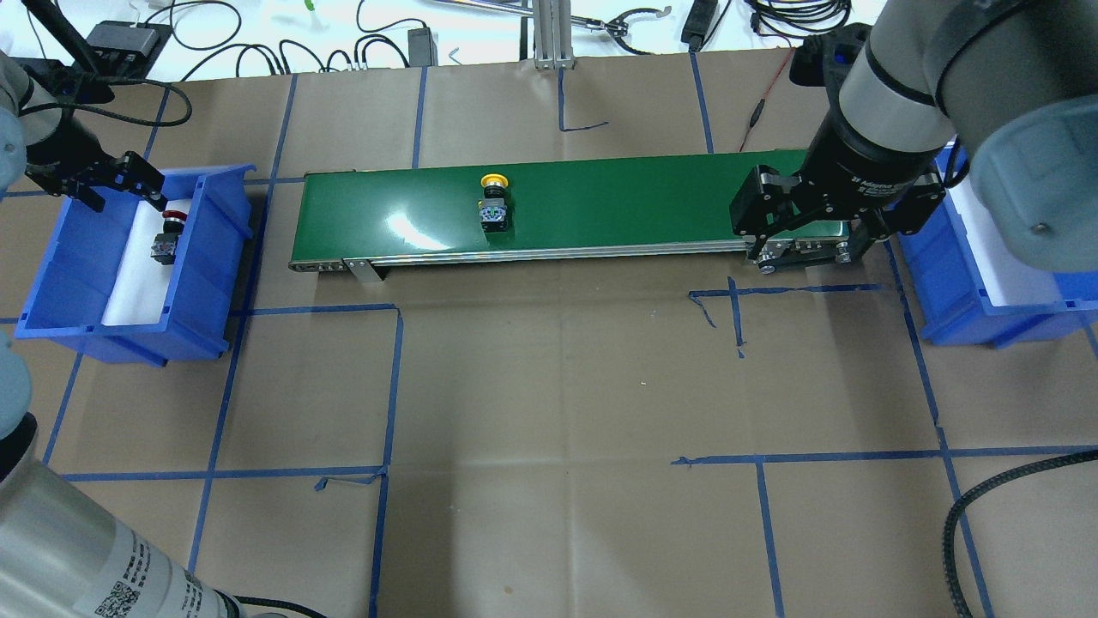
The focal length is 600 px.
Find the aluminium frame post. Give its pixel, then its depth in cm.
(552, 21), 97.8 cm
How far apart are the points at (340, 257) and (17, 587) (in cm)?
57.6
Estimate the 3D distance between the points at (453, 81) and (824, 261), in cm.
70.0
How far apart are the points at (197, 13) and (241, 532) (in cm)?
113.9
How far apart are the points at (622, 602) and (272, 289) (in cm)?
66.8
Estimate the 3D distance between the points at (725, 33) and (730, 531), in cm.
94.9
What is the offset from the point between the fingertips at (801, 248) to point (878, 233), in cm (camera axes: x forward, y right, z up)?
-4.7, 4.5, 0.7
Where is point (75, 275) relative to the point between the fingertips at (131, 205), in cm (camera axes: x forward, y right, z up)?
0.4, -8.0, -9.6
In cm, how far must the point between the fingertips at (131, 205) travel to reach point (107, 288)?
14.6
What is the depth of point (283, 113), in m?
1.060
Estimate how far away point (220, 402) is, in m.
0.849
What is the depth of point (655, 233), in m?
0.842
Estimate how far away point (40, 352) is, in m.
0.901
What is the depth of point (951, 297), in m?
0.788
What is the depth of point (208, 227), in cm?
84.4
